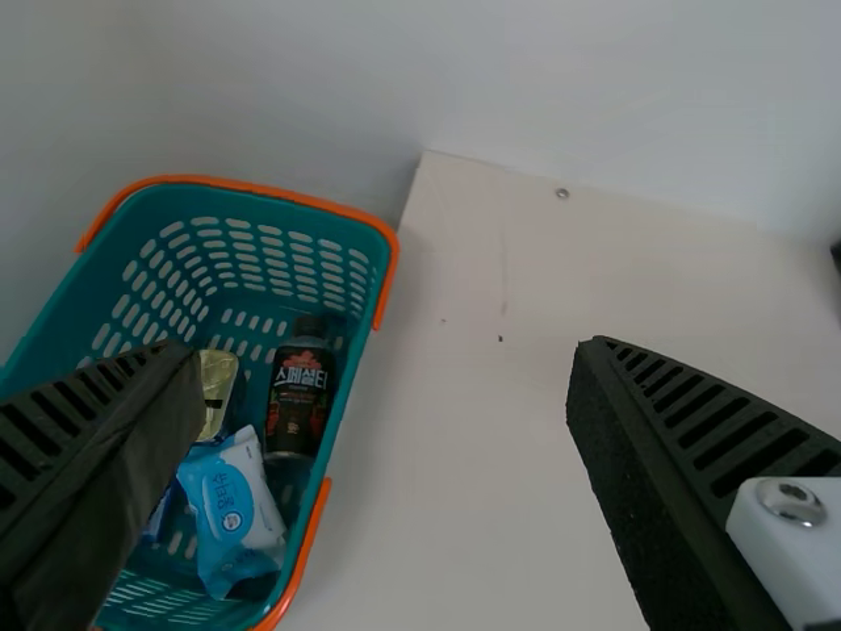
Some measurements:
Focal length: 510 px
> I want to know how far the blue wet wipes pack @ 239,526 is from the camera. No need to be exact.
473 mm
